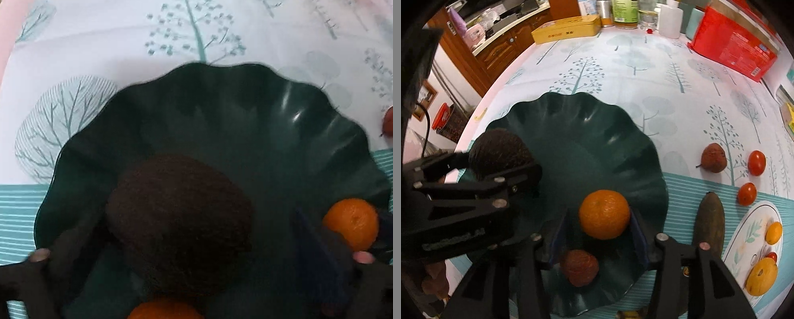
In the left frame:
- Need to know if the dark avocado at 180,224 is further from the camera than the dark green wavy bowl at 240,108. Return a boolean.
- False
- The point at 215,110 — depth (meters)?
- 0.153 meters
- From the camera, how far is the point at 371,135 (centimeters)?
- 18.5 centimeters
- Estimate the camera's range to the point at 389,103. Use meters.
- 0.202 meters
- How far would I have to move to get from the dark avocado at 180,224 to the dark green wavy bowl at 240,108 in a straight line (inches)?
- 4.0 inches
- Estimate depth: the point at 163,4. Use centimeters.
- 19.3 centimeters
